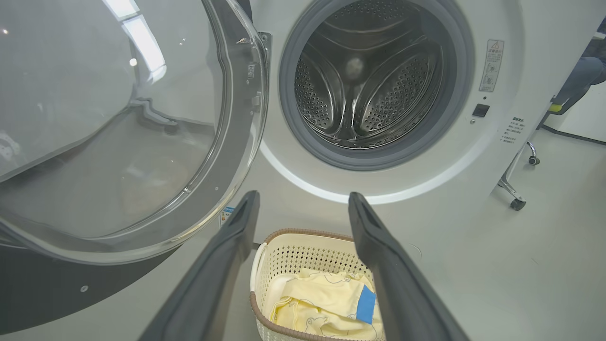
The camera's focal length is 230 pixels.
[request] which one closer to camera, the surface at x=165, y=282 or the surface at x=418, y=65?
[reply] the surface at x=418, y=65
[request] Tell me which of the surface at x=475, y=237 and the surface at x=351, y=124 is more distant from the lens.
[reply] the surface at x=475, y=237
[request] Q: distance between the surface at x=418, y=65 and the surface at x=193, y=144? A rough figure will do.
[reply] approx. 15 inches
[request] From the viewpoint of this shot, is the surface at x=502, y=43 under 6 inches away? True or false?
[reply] false
